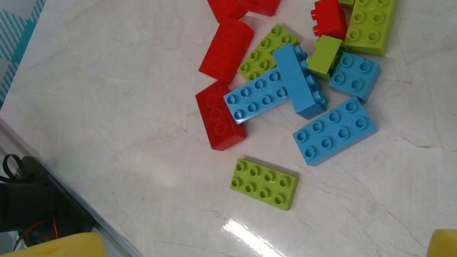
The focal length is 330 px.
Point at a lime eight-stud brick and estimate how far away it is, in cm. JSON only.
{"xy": [266, 184], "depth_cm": 30.1}
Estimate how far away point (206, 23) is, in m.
0.384
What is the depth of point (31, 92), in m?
0.544
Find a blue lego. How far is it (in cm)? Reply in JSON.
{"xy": [347, 125], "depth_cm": 26.6}
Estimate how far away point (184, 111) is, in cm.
37.6
